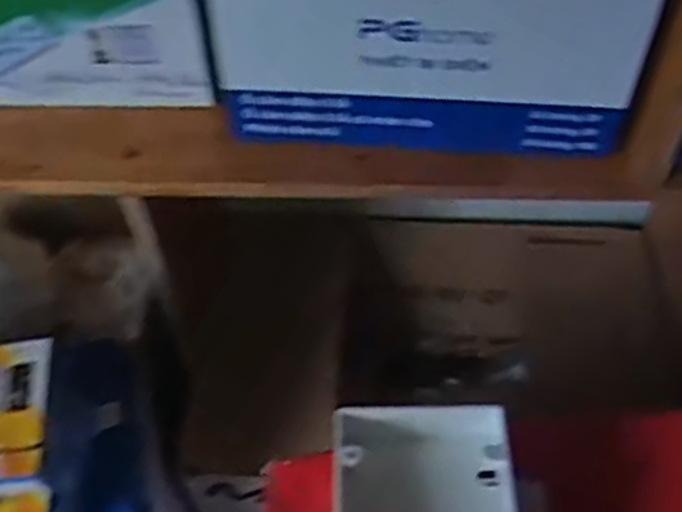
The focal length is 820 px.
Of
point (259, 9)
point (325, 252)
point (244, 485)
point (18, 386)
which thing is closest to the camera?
point (259, 9)

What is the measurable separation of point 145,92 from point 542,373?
0.510m

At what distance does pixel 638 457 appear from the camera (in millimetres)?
600

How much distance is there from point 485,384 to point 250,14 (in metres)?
0.513

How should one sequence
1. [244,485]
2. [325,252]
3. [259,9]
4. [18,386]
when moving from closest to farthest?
[259,9], [18,386], [244,485], [325,252]

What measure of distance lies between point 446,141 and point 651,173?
0.485 feet

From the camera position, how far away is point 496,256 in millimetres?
921

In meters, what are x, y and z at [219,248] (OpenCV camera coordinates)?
(-0.118, -0.008, 0.793)

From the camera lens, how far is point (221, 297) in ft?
2.630

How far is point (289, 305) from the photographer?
2.738 ft

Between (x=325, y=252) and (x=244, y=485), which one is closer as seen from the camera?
(x=244, y=485)

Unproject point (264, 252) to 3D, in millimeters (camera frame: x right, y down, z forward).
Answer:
(-76, -4, 818)

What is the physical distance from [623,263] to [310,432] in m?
0.394

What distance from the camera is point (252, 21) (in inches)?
21.29

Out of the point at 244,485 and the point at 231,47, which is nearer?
the point at 231,47

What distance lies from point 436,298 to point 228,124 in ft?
1.213

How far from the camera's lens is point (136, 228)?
2.113 feet

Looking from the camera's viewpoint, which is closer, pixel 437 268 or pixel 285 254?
pixel 285 254

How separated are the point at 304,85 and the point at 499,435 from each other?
0.272 metres

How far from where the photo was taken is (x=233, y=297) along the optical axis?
0.809m

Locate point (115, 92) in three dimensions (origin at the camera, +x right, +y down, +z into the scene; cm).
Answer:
(-17.9, -13.0, 64.3)

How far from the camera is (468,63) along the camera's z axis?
557 mm

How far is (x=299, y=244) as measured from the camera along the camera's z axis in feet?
2.748
